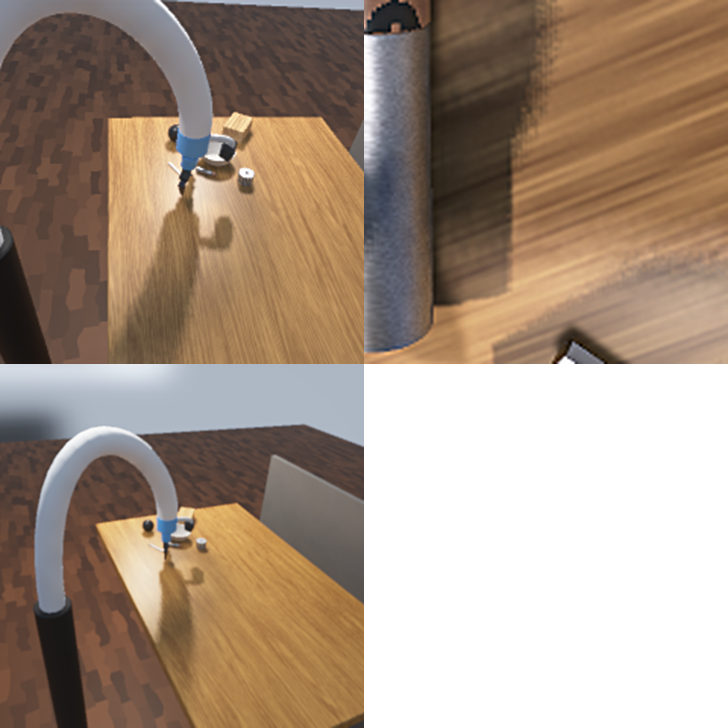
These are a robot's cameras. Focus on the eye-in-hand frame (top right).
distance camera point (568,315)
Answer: about 10.3 centimetres
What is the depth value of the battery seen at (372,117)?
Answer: about 8.6 centimetres
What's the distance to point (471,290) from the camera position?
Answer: about 10.4 centimetres
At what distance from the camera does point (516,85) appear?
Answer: about 9.3 centimetres
